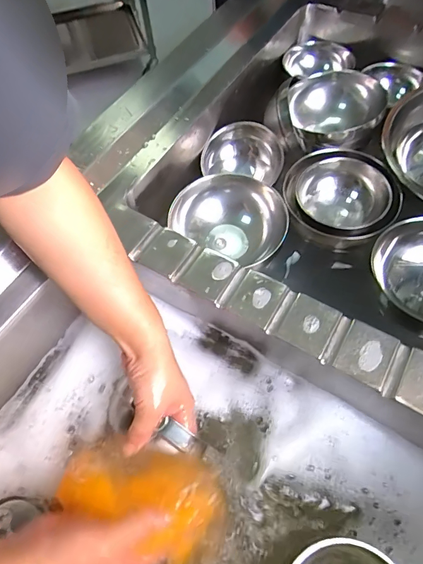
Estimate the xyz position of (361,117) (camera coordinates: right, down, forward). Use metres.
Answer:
(0.216, -0.237, 0.546)

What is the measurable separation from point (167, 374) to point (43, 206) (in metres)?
0.19

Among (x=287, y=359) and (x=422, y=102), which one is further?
(x=422, y=102)

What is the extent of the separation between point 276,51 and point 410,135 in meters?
0.30

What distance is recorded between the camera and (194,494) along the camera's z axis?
13.40 inches

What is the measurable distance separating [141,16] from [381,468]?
6.101 ft

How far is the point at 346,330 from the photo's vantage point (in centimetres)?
34.9

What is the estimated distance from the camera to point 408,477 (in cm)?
38.2

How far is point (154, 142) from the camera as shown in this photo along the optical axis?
0.49 metres

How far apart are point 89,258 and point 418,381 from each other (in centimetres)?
29.7

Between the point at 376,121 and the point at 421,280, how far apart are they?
0.23m

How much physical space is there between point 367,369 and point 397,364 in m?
0.03

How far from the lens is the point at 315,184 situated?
0.53 meters

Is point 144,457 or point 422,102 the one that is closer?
point 144,457

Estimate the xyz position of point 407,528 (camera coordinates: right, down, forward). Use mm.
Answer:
(186, 234, 366)

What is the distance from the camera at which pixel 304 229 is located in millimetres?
492

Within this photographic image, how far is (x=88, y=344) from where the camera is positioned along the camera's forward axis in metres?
0.46

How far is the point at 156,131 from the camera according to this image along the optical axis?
19.46 inches

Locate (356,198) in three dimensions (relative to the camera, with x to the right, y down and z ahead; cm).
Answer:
(19.7, -11.4, 51.7)

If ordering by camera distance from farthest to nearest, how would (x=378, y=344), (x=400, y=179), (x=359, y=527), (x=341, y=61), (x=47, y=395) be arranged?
1. (x=341, y=61)
2. (x=400, y=179)
3. (x=47, y=395)
4. (x=359, y=527)
5. (x=378, y=344)

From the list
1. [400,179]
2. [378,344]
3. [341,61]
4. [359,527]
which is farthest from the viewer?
[341,61]

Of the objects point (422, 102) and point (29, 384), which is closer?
point (29, 384)

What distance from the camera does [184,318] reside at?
48.3 centimetres
